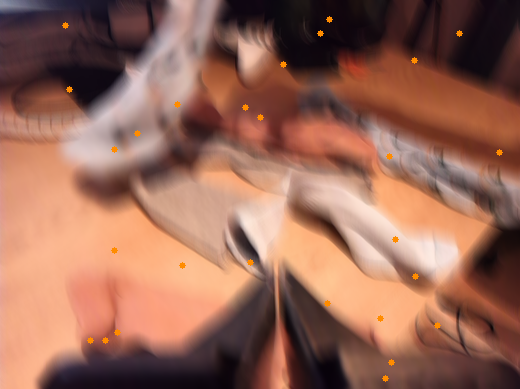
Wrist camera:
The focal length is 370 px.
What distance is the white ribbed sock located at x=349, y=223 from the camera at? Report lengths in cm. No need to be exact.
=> 33cm.
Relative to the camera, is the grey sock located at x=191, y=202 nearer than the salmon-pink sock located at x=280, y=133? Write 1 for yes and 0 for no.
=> 1
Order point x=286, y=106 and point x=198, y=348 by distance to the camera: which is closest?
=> Point x=198, y=348.
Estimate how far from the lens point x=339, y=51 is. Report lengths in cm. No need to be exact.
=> 71cm.
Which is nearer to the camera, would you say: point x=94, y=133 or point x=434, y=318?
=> Point x=94, y=133.
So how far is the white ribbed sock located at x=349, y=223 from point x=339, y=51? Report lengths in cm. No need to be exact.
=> 49cm.
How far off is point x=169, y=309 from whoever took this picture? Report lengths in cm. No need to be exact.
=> 26cm.
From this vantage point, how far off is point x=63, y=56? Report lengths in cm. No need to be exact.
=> 55cm.
